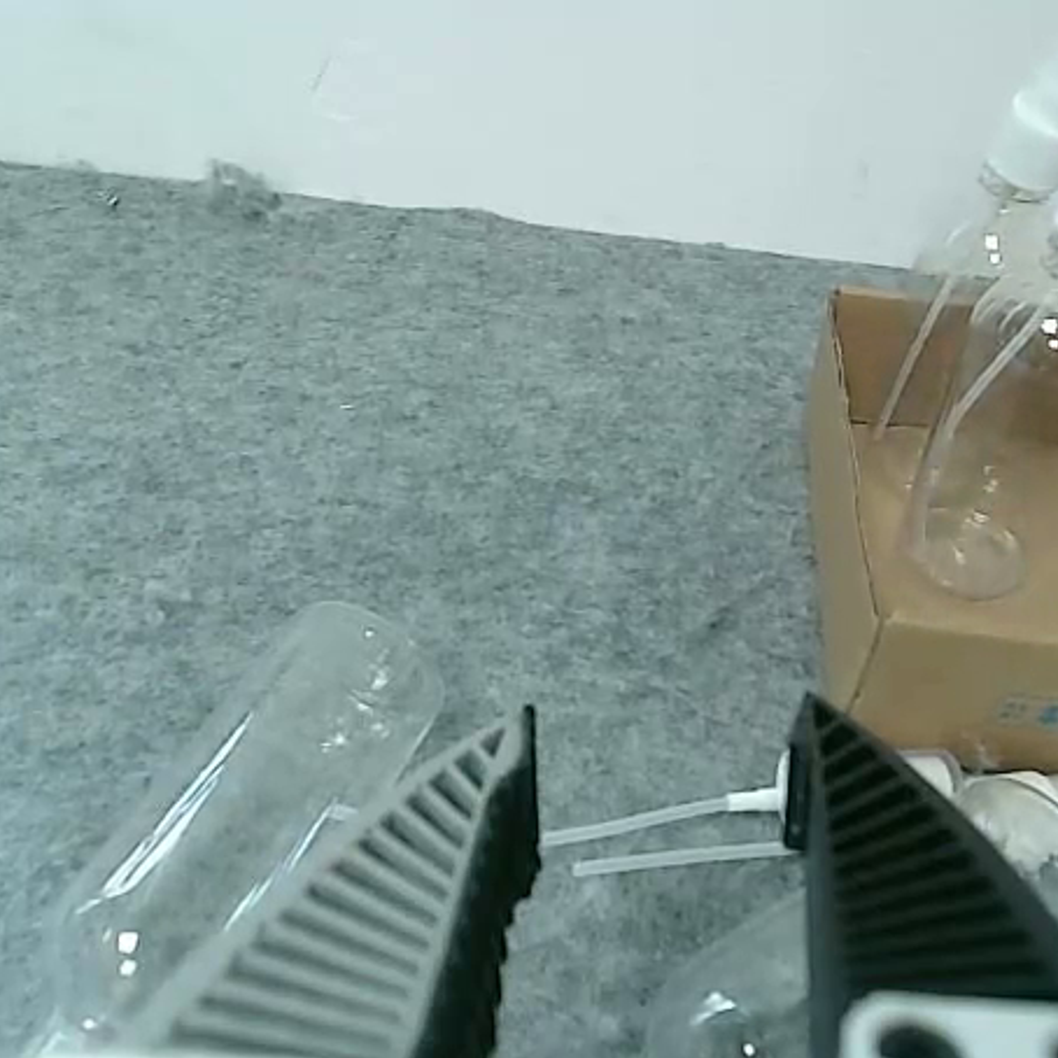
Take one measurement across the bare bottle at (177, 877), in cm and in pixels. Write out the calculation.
True size ~ 11.7 cm
Edge pixels: (50, 1016), (404, 633)
Size in the image = sqrt((404 - 50)**2 + (1016 - 633)**2) = 522 px
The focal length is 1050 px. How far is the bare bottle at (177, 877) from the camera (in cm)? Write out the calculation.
Distance = focal length * true size / size in the image = 1050 * 11.7 / 522 = 23.5 cm
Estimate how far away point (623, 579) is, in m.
0.312
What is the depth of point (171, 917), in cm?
20.1
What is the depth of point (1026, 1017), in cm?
7.6
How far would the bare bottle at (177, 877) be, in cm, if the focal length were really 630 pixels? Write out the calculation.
Distance = focal length * true size / size in the image = 630 * 11.7 / 522 = 14.1 cm
